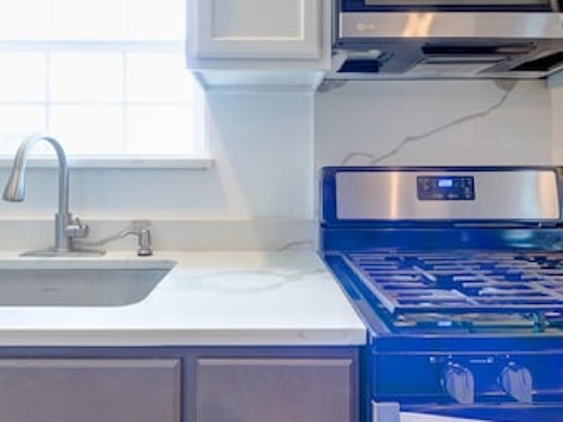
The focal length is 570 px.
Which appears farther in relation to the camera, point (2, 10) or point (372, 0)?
point (2, 10)

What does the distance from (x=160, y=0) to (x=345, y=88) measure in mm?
673

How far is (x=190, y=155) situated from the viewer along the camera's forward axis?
173 cm

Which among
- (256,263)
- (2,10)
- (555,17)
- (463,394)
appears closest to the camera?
(463,394)

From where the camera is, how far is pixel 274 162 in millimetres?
1626

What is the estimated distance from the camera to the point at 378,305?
39.0 inches

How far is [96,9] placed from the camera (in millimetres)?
1779

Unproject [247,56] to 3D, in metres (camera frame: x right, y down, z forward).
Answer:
(-0.07, -0.35, 1.25)

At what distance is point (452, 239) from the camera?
4.93ft

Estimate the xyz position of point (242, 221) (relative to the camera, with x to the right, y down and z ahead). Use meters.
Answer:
(-0.11, 0.03, 1.62)

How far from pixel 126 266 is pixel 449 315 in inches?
36.1

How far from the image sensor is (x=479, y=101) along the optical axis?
1.61 metres

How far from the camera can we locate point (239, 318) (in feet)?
3.07

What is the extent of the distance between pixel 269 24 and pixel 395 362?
30.9 inches

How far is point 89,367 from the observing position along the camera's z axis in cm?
90

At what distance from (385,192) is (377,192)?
0.02 meters

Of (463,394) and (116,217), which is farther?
(116,217)

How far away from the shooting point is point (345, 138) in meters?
1.61

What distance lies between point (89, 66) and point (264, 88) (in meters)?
0.61

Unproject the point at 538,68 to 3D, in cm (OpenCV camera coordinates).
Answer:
(70, -39, 152)

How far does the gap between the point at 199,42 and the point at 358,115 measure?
0.55 m

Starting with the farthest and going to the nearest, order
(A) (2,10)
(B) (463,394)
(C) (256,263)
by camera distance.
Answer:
(A) (2,10)
(C) (256,263)
(B) (463,394)

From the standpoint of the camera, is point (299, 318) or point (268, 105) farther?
point (268, 105)
